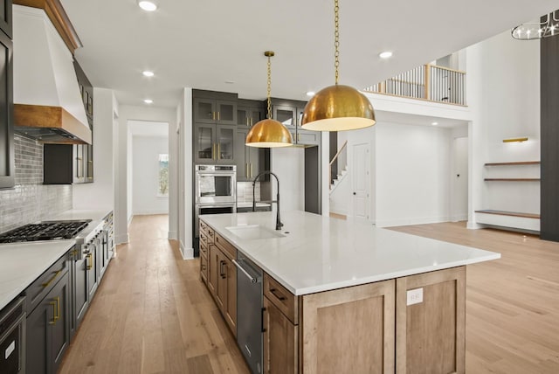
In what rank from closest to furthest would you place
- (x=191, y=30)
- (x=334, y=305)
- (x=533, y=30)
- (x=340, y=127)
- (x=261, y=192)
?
(x=334, y=305) < (x=340, y=127) < (x=191, y=30) < (x=533, y=30) < (x=261, y=192)

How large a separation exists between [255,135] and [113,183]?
3.39 m

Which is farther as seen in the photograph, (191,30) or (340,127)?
(191,30)

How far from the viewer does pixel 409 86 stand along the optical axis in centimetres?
750

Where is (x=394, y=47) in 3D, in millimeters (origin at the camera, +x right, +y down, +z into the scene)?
(1292, -1567, 3457)

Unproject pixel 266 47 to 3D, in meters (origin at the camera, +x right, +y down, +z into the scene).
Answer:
(-0.14, -1.57, 3.46)

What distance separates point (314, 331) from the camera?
137 centimetres

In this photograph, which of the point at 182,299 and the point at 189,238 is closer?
the point at 182,299

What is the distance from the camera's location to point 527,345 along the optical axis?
2.36 m

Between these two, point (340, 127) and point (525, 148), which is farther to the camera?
point (525, 148)

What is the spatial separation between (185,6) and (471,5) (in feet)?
7.90

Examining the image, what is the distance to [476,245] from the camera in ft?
19.3

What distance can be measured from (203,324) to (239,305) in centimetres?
82

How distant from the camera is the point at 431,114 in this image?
7.24 m

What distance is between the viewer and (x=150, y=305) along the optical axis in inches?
126

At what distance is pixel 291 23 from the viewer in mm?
2902

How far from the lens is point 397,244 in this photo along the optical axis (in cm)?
206

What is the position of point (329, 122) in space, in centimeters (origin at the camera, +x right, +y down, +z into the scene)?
(38, -48, 230)

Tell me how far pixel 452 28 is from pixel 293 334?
3.16m

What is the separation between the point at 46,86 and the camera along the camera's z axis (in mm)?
2238

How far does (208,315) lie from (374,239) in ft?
5.79

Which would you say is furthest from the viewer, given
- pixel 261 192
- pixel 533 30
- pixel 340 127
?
pixel 261 192

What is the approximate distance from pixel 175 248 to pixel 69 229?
3.16 meters
